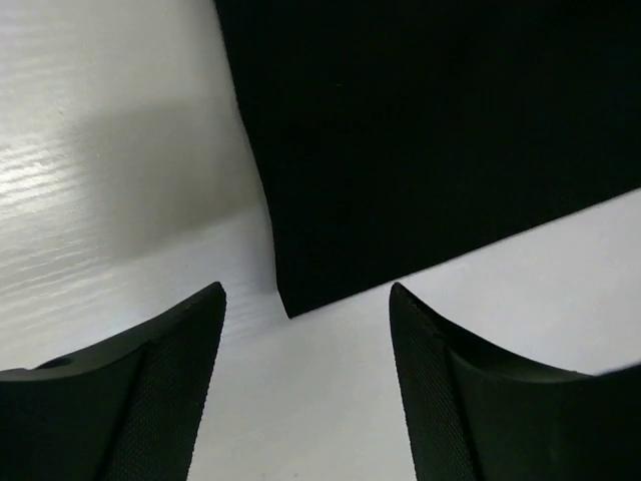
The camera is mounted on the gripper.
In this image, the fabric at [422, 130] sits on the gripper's right.
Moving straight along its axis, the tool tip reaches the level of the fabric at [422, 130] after 3.2 in.
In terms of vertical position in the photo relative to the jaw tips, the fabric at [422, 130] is further up.
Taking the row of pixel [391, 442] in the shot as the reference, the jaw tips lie above it.
